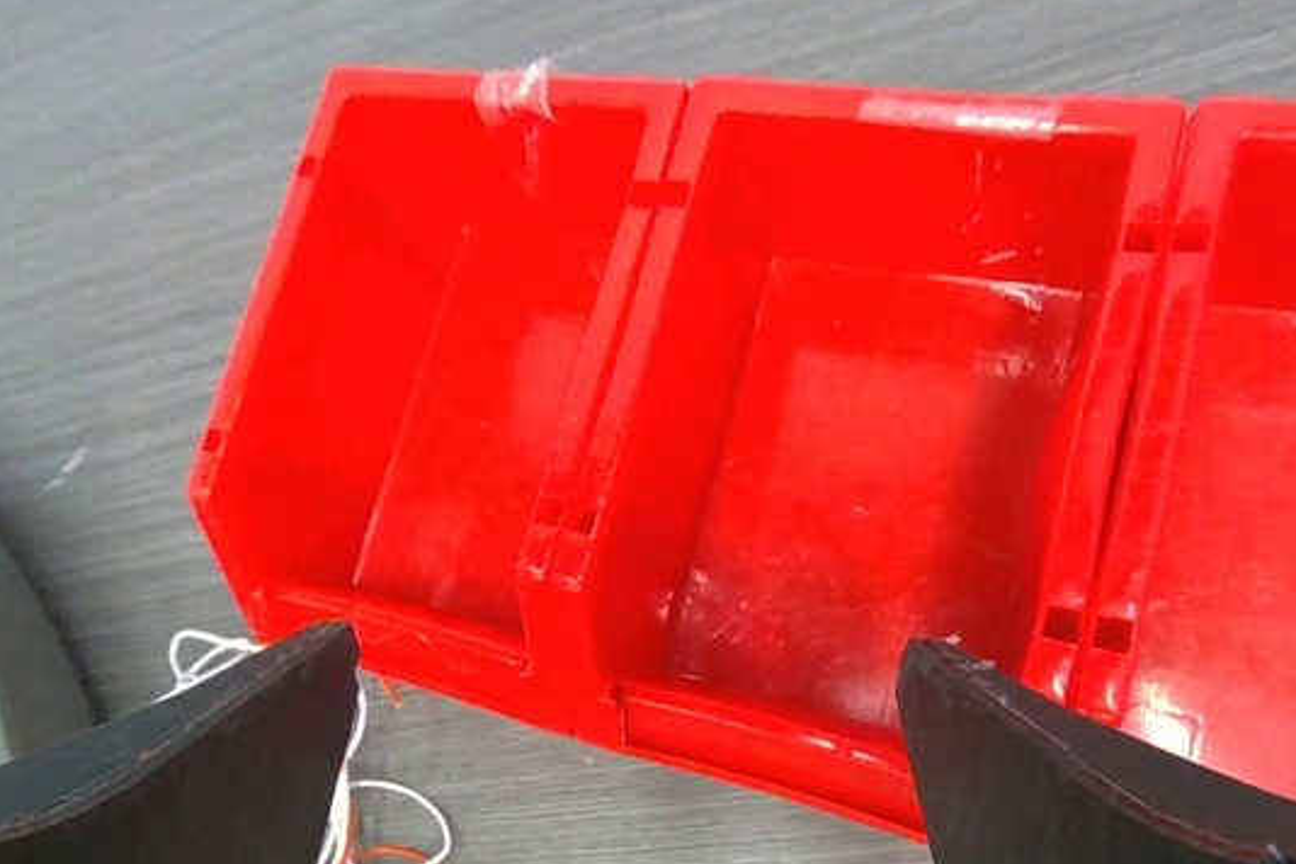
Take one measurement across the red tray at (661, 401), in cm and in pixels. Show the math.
Actual span ≈ 18.1 cm
Edge pixels: (795, 797), (825, 89)
Span in pixels = √((825 − 795)² + (797 − 89)²) = 709 px
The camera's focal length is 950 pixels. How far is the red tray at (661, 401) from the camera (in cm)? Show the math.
Depth = focal length × actual span / span in pixels = 950 × 18.1 / 709 = 24.3 cm
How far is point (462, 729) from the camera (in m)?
0.318
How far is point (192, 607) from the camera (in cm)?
36.3
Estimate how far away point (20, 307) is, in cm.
42.8
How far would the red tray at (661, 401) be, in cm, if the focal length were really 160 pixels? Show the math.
Depth = focal length × actual span / span in pixels = 160 × 18.1 / 709 = 4.1 cm
